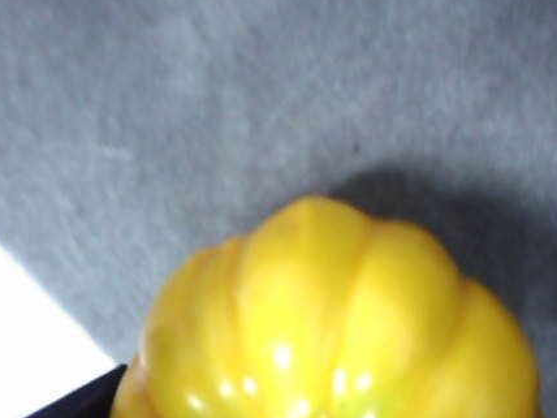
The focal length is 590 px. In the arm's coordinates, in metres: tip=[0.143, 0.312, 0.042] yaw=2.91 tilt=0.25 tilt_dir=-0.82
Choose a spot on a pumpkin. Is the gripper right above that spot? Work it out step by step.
Pumpkin: pixel (329, 375)
Spot straight below the gripper: (356, 382)
Error right in the picture ≈ 0.002 m
Error up in the picture ≈ 0.018 m
Picture right, in the arm's axes = (cos(yaw), sin(yaw)) = (cos(2.91), sin(2.91)) = (-0.973, 0.230)
Picture up, in the arm's axes = (-sin(yaw), cos(yaw)) = (-0.230, -0.973)
Move = error right × picture right + error up × picture up = 0.002 × (-0.973, 0.230) + 0.018 × (-0.230, -0.973) = (-0.006, -0.017) m
New position = tip + move = (0.143, 0.312) + (-0.006, -0.017) = (0.137, 0.295) m
Length of the move = √((-0.006)² + (-0.017)²) = 0.018 m
Lined up (within 0.02 m)? 0.018 < 0.02, so yes
